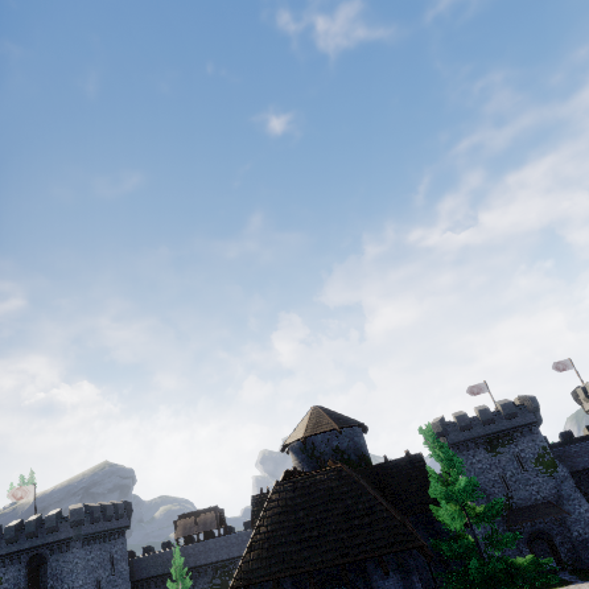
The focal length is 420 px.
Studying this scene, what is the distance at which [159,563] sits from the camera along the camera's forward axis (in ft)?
171

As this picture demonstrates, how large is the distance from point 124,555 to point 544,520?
4743 cm

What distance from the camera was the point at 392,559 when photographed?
1472 cm

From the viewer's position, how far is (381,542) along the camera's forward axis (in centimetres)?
1490

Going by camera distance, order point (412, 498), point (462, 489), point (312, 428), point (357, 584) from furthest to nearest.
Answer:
point (312, 428), point (412, 498), point (462, 489), point (357, 584)

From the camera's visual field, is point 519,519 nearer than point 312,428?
No

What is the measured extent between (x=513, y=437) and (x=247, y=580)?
143 feet

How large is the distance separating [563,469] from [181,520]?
46704 millimetres

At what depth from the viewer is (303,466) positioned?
28536 mm

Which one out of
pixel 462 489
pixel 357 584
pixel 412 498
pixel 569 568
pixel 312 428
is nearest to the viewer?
pixel 357 584

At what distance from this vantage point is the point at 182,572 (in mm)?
45298

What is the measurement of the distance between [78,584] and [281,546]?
3862 centimetres

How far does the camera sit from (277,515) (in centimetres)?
1668

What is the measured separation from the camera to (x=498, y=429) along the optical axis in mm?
49674

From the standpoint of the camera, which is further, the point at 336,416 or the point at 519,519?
the point at 519,519

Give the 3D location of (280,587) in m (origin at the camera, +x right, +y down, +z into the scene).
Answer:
(-0.57, 10.65, 14.86)

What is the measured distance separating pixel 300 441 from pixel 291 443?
78 centimetres

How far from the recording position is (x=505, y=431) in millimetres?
49642

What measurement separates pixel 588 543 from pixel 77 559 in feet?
171

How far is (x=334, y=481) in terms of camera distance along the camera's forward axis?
17.3 meters

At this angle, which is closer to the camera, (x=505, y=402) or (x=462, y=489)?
(x=462, y=489)

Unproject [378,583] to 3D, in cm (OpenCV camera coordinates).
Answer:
(282, 1003, 1450)

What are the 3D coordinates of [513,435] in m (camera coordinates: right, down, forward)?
(24.31, 16.09, 49.54)
